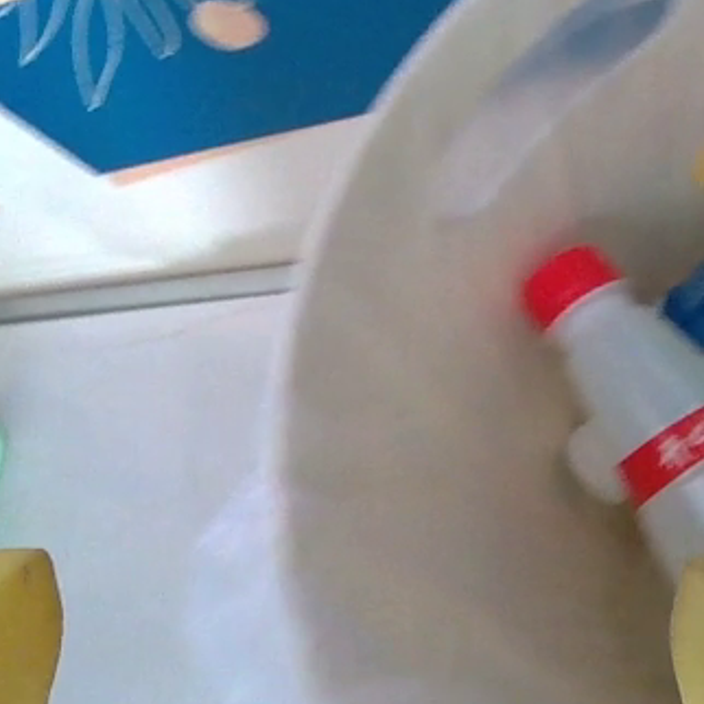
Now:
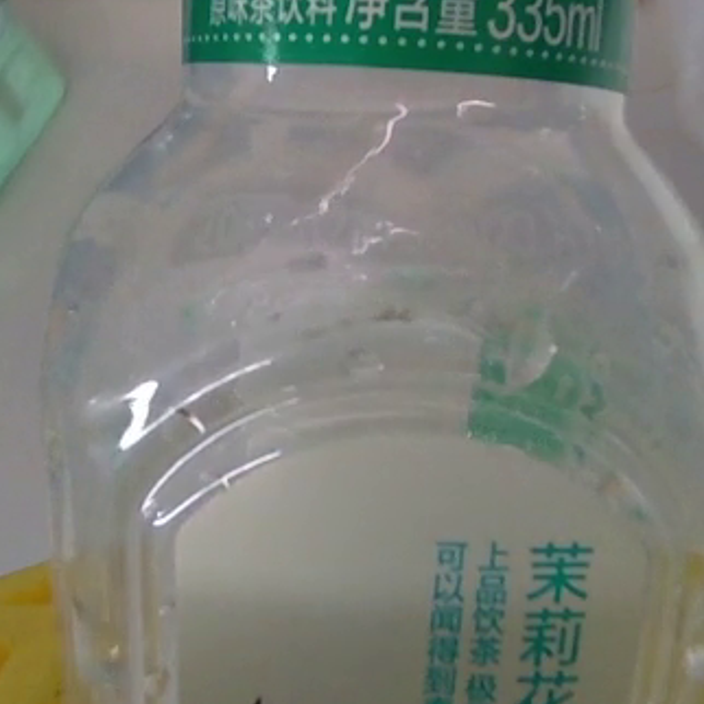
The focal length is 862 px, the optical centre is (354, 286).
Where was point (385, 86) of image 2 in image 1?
out of view
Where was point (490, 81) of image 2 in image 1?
out of view
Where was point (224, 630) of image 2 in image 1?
out of view
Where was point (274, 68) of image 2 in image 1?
out of view
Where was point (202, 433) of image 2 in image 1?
out of view
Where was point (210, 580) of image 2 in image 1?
out of view
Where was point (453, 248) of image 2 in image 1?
out of view
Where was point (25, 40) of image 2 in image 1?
out of view
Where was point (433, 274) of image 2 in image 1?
out of view
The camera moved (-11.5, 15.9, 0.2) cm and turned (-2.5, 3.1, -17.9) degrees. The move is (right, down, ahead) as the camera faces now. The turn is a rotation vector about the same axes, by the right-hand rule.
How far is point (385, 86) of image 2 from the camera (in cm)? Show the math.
In image 1: out of view, so can't triangulate
Depth by eye ≈ 6.6 cm
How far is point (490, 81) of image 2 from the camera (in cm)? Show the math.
In image 1: out of view, so can't triangulate
Depth by eye ≈ 6.5 cm
